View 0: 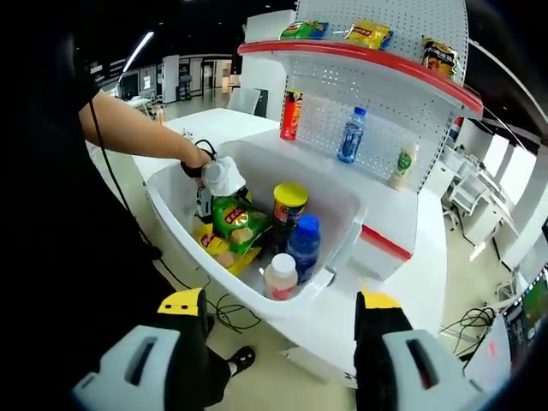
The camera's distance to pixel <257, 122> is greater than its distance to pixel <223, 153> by 36.8 in.
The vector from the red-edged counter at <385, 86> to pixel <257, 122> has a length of 45.6 in.
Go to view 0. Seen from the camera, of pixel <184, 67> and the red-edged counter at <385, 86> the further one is pixel <184, 67>.
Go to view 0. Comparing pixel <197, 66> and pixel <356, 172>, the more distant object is pixel <197, 66>.
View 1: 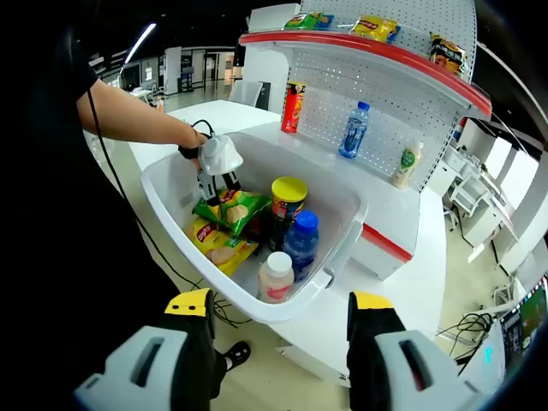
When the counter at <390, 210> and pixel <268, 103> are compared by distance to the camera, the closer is the counter at <390, 210>.
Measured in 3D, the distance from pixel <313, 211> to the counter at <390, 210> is 8.4 in.
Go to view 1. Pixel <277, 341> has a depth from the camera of 33.9 in.
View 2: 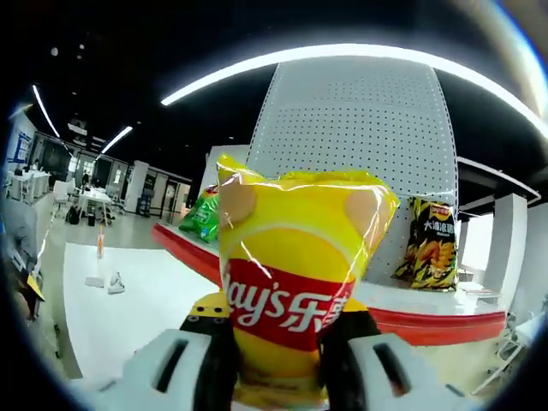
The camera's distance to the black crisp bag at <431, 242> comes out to 10.1 in.
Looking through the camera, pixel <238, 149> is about 123.1 in away.
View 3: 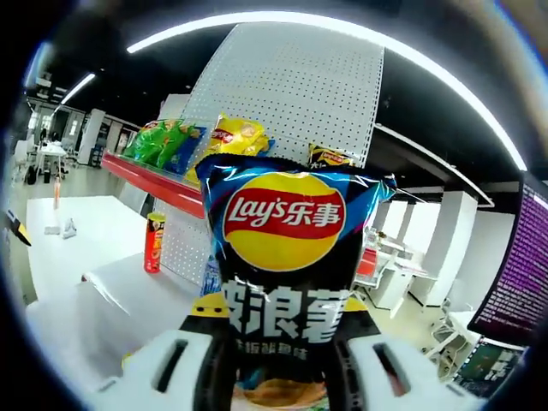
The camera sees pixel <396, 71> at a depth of 52.3 in.
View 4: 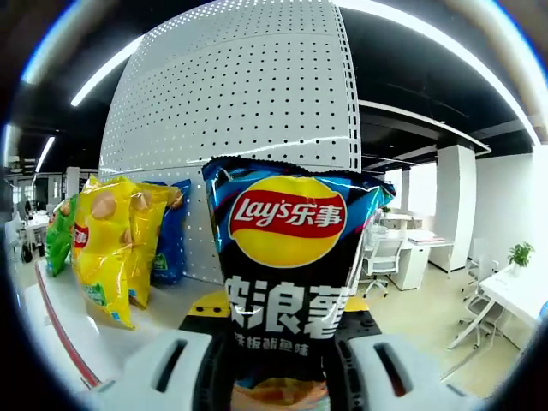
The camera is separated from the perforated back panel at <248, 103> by 10.7 in.
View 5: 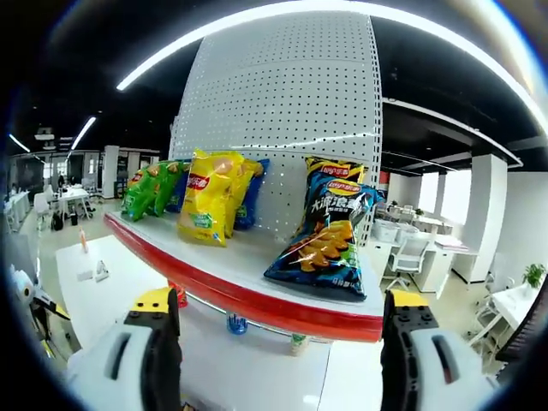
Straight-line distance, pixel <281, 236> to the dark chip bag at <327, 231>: 9.1 in.
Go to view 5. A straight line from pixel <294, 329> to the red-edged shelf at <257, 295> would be 2.3 in long.
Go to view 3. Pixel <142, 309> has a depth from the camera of 12.8 in.
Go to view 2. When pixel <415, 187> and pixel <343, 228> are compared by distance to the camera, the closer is pixel <343, 228>.
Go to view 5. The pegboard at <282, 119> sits 17.6 in from the camera.
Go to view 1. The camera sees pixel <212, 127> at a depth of 42.8 in.
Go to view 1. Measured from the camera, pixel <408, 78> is 14.7 in away.
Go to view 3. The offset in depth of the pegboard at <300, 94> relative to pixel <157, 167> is 3.7 in.
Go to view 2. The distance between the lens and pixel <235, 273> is 2.6 in.
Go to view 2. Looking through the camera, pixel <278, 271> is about 2.4 in away.
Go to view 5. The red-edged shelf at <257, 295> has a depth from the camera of 7.4 in.
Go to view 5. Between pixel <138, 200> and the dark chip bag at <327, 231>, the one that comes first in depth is the dark chip bag at <327, 231>.
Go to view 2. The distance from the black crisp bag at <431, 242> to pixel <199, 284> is 54.3 in.
